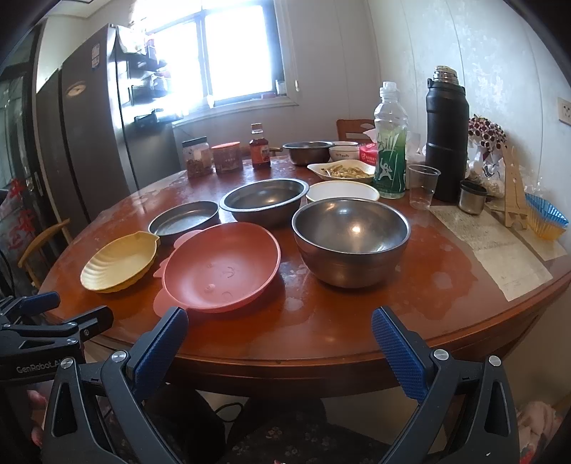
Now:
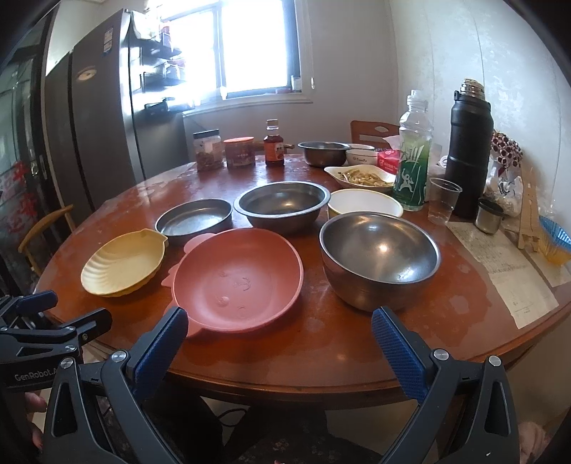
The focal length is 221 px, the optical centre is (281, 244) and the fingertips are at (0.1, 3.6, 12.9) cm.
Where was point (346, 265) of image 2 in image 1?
[318, 244]
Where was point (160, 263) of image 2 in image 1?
[152, 259]
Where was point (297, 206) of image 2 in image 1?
[279, 200]
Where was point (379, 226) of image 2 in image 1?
[349, 209]
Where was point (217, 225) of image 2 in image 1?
[204, 223]
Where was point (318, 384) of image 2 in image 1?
[297, 358]
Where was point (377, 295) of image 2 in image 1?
[351, 270]
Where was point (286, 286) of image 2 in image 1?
[267, 270]
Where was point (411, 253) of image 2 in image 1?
[383, 231]
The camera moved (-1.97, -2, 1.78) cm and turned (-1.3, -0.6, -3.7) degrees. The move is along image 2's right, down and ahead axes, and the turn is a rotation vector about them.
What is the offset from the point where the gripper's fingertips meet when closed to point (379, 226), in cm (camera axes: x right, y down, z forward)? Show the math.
Match in image 1: (349, 209)
Lens distortion: too large to triangulate
Depth by eye ~ 23.0 cm
Right of the camera ~ 10.9 cm
Down from the camera ~ -2.0 cm
Offset = (right, down, depth) - fingertips = (10.9, -2.0, 23.0) - (0.1, 3.6, 12.9) = (10.8, -5.6, 10.1) cm
Between the fingers? no
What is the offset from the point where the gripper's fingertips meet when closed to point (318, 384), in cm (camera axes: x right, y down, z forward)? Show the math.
Match in image 1: (297, 358)
Lens distortion: too large to triangulate
Depth by eye ~ 14.1 cm
Right of the camera ~ 2.8 cm
Down from the camera ~ 10.6 cm
Offset = (right, down, depth) - fingertips = (2.8, 10.6, 14.1) - (0.1, 3.6, 12.9) = (2.7, 7.0, 1.2) cm
Between the fingers? no
